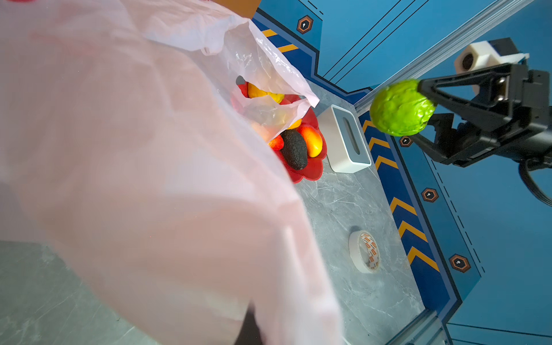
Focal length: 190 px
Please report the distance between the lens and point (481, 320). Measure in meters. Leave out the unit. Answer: 0.530
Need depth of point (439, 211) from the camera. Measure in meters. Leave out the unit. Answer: 0.627
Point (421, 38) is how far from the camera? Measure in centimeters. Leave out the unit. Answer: 62.6
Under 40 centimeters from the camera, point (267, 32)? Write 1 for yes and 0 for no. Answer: 0
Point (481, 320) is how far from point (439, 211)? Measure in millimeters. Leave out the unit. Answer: 279
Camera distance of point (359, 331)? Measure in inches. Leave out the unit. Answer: 15.7
